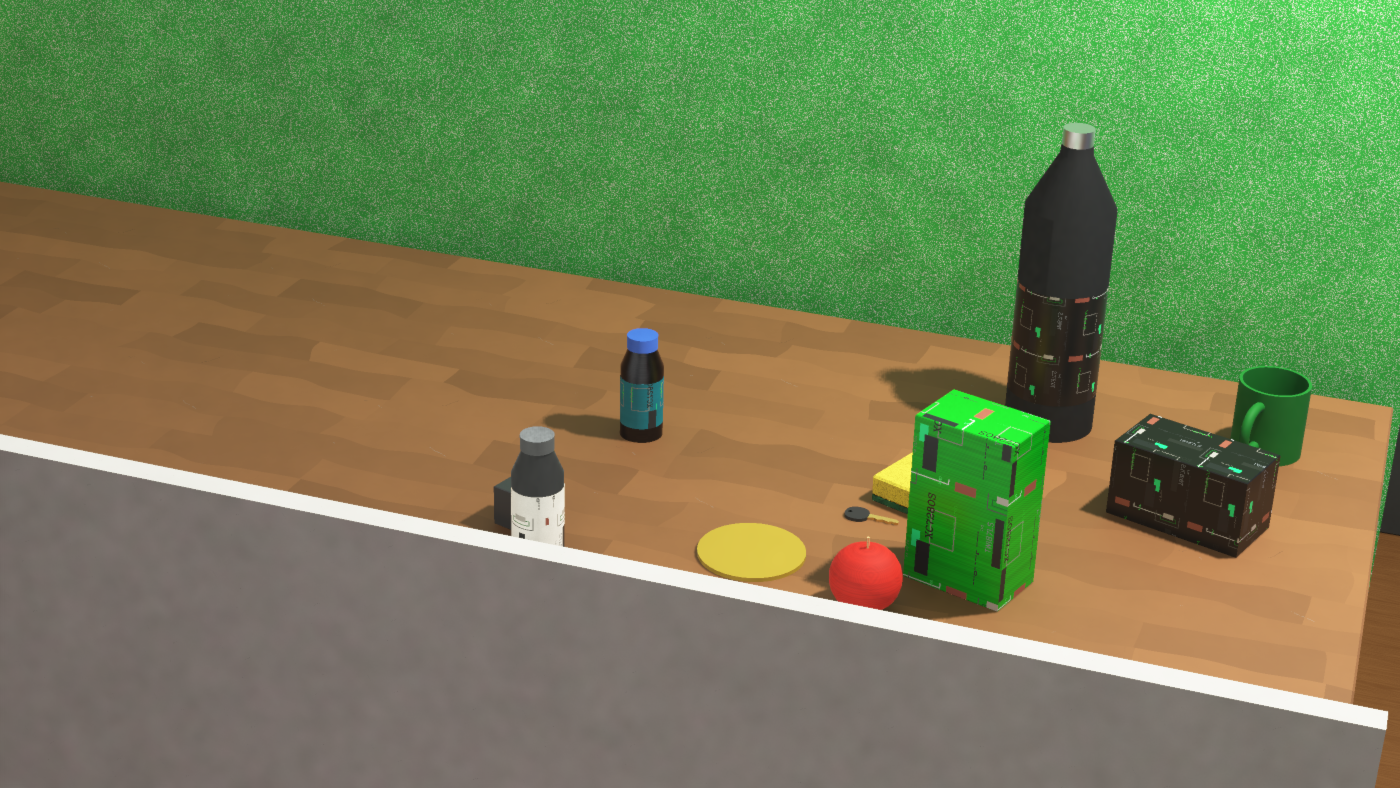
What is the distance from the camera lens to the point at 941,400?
6.176 ft

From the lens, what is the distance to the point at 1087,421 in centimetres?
217.1

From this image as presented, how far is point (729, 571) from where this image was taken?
1.920 m

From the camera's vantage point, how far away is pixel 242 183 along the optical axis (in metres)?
2.663

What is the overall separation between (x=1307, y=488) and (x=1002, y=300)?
1.437 ft

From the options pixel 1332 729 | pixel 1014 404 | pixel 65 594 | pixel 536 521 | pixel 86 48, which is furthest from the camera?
pixel 86 48

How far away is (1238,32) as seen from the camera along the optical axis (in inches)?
86.36

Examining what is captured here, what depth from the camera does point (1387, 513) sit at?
12.424ft

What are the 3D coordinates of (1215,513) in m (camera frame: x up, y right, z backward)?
(-0.107, 0.462, -1.968)

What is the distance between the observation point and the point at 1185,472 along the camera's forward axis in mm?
1972

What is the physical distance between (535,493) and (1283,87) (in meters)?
0.883

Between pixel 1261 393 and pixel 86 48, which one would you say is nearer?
pixel 1261 393

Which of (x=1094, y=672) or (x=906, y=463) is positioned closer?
(x=1094, y=672)

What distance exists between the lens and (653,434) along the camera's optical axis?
2.142 metres

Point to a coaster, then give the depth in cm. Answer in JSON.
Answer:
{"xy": [751, 552], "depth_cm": 195.1}

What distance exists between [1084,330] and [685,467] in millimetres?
406

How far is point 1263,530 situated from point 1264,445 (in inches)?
5.44

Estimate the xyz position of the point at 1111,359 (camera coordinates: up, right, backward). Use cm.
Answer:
(3.7, 44.7, -238.5)
